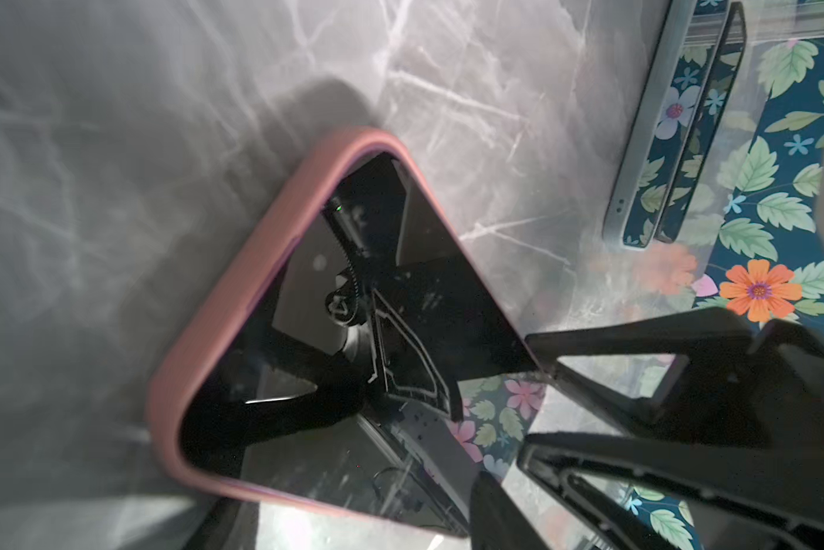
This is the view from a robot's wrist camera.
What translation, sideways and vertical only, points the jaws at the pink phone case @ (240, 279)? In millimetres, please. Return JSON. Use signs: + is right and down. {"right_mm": -23, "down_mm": -53}
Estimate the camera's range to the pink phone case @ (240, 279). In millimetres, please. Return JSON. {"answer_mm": 74}
